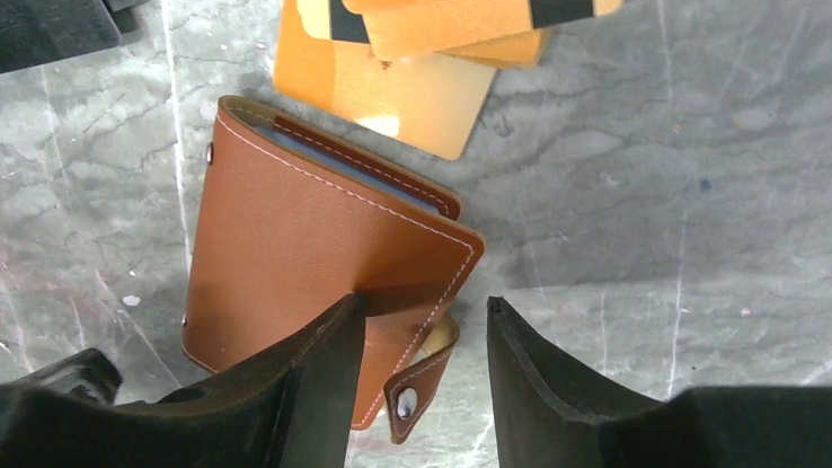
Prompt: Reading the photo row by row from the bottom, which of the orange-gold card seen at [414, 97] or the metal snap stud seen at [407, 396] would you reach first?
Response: The metal snap stud

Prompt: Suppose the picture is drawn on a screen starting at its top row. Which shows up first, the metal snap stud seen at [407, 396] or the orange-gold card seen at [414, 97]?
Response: The orange-gold card

